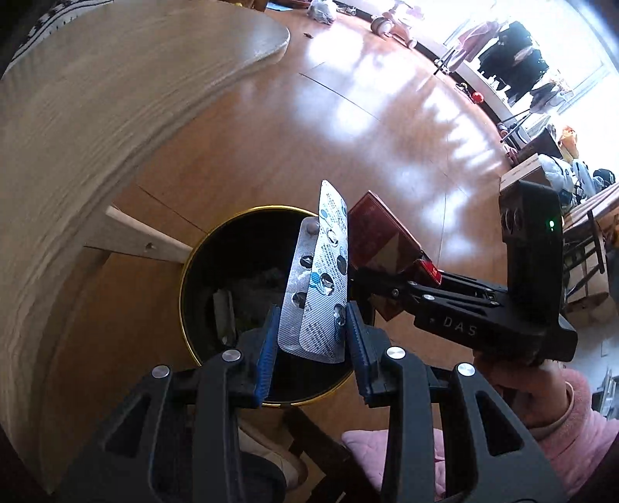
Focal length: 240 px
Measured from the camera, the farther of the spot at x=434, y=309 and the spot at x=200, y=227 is the spot at x=200, y=227.
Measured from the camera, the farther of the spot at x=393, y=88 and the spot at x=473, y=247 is the spot at x=393, y=88.
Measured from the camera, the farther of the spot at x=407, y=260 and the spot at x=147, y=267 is the spot at x=147, y=267.
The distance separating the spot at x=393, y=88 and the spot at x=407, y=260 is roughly 140.7 cm.
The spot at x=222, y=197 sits 52.4 cm from the camera.
